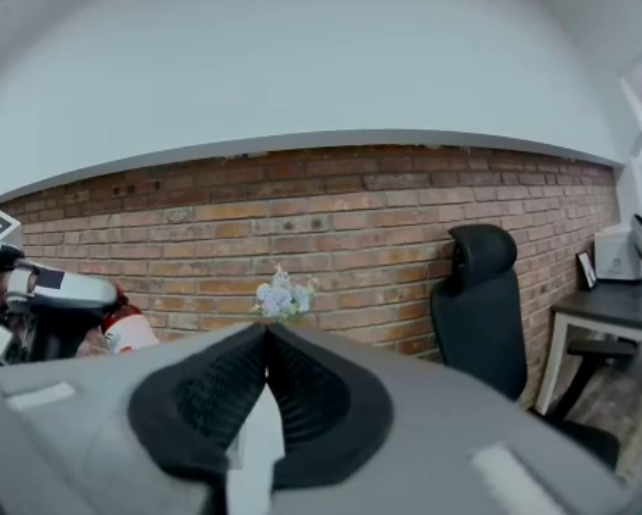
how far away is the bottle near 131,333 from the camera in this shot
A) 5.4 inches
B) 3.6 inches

A

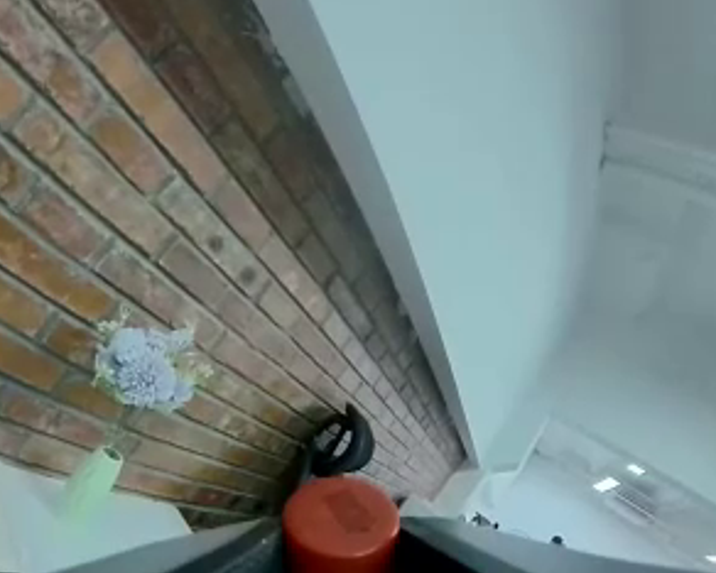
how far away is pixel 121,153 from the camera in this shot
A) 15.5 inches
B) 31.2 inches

A

